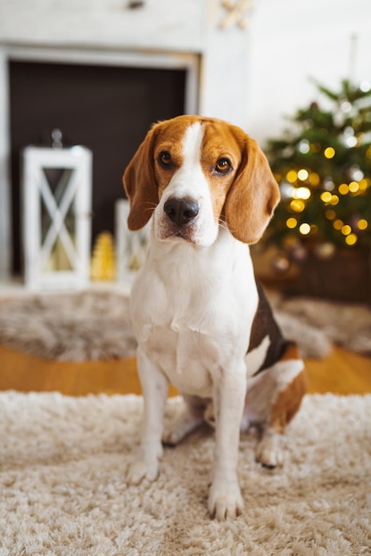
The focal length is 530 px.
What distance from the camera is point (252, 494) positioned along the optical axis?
150 cm

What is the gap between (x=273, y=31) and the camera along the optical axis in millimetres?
4138

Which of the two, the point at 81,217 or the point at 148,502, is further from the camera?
the point at 81,217

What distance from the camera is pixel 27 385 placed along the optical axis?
221 cm

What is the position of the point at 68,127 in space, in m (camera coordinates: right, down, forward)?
(-0.87, -1.12, 3.98)

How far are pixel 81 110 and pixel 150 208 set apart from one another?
9.38 ft

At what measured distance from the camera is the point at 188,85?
390cm

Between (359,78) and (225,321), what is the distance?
3545 mm

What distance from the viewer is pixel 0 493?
1.42m

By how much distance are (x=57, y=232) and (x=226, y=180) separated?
8.21ft

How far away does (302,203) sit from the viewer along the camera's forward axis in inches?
138

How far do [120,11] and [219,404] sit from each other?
3.12 meters

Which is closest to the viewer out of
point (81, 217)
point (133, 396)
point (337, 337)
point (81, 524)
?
point (81, 524)

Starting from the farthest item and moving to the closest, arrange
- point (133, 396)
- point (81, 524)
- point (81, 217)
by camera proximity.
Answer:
point (81, 217) > point (133, 396) > point (81, 524)

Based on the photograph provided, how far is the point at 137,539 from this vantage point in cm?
129

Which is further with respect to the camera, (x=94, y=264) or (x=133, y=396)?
(x=94, y=264)

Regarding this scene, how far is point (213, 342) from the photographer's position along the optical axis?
137 cm

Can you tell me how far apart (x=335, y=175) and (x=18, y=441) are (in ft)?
8.19

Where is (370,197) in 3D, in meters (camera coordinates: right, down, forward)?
(1.16, -0.50, 3.34)

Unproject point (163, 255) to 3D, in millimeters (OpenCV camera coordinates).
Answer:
(-56, -57, 1357)

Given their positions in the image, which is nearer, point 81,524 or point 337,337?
point 81,524

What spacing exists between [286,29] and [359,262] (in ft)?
6.43

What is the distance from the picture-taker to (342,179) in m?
3.37
